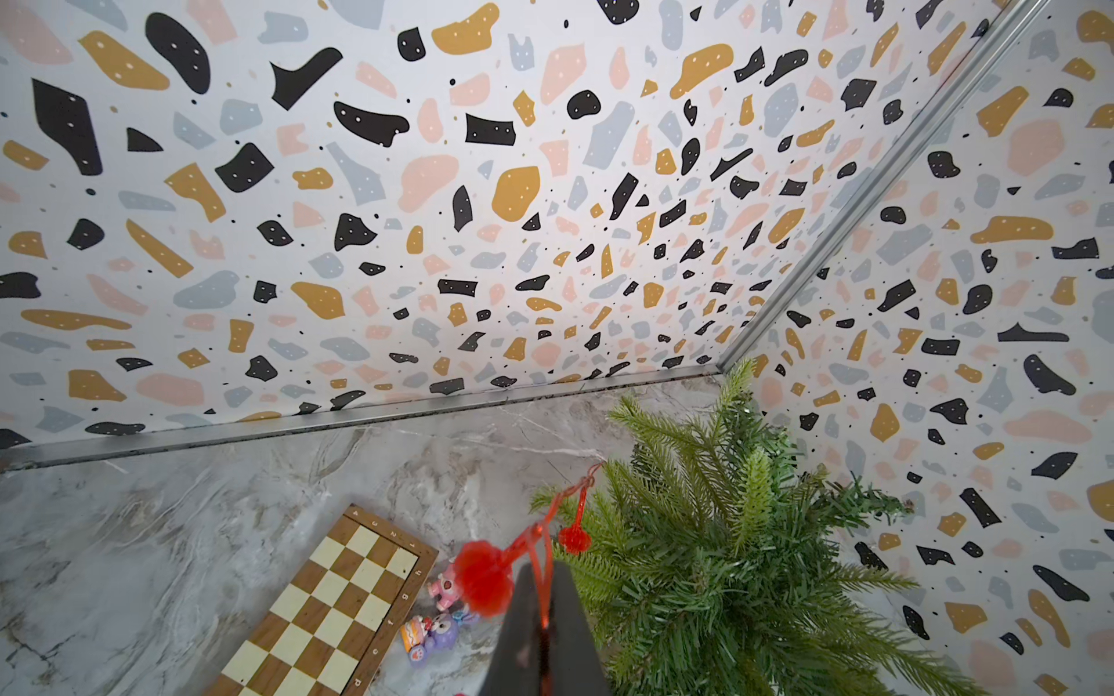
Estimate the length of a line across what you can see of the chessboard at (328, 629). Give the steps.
Real size ≈ 12.1 cm
Endpoints: (281, 593), (378, 666)
Size in the image = √((378 - 281)² + (666 - 593)²) = 121 px
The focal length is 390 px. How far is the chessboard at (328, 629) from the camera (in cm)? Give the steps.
Distance = focal length · real size / size in the image = 390 · 12.1 / 121 = 39.0 cm
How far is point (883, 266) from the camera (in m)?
0.668
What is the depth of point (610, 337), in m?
0.722
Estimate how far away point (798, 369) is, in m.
0.819
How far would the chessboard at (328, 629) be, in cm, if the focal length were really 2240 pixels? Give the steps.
Distance = focal length · real size / size in the image = 2240 · 12.1 / 121 = 224.0 cm
